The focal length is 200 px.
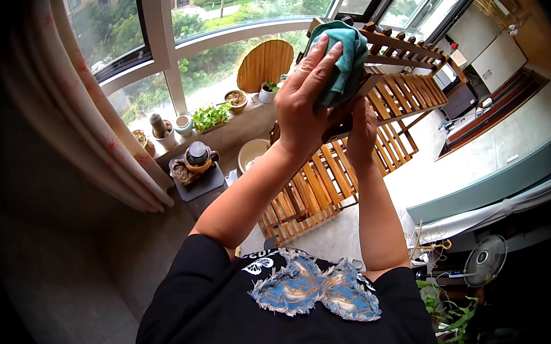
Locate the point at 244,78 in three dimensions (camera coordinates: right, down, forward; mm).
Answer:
(-196, -583, 1127)

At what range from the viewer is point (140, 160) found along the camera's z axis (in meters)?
0.898

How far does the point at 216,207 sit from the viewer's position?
315mm

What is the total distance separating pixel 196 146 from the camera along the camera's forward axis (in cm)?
87.6

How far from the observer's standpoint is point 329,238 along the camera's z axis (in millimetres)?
1522

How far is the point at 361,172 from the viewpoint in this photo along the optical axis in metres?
0.307

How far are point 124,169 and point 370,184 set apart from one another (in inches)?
38.93

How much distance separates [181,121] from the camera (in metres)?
1.041

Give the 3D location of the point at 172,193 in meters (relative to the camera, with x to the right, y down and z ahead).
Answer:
(-0.759, 0.165, 1.316)

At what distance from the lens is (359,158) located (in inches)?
11.70

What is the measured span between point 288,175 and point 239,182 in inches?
3.12

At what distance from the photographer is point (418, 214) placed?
5.658 feet

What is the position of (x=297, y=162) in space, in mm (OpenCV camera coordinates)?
(32, -14, 285)

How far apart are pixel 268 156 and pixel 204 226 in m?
0.162

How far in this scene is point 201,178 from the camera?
3.389 ft
